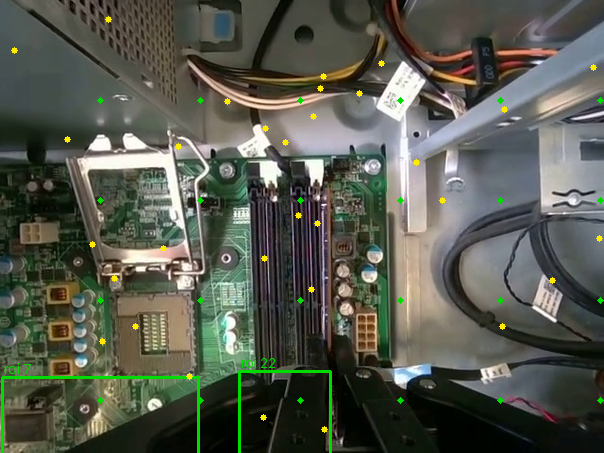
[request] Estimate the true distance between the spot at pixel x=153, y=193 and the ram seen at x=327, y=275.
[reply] 3.7in
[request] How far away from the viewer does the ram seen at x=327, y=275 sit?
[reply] 7.0in
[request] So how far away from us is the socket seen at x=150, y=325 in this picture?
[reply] 7.3in
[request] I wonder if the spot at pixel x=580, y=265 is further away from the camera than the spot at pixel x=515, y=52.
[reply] Yes
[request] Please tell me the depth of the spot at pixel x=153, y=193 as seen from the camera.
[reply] 7.3in
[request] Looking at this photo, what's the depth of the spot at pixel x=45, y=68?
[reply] 3.7in
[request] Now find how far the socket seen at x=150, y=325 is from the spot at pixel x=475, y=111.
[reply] 6.7in
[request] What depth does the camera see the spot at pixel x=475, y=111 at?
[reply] 4.5in
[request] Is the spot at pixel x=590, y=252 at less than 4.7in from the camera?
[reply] No
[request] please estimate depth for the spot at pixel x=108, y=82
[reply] 4.1in
